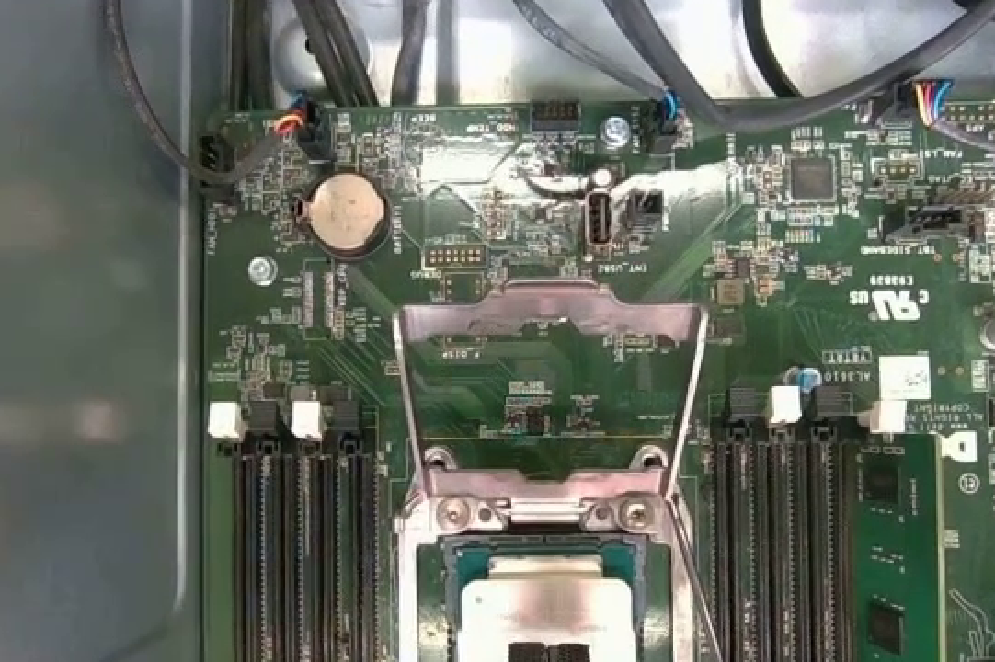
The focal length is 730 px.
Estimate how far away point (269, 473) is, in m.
0.19
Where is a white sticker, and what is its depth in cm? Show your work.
Pixel: (905, 377)
Opposite edges: (880, 377), (929, 377)
Span in the image = 929 - 880 = 49 px
True span ~ 1.3 cm
Depth = focal length * true span / span in the image = 730 * 1.3 / 49 = 19.4 cm
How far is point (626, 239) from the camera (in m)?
0.19
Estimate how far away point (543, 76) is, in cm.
20.8
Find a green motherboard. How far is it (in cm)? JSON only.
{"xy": [889, 501], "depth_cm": 16.8}
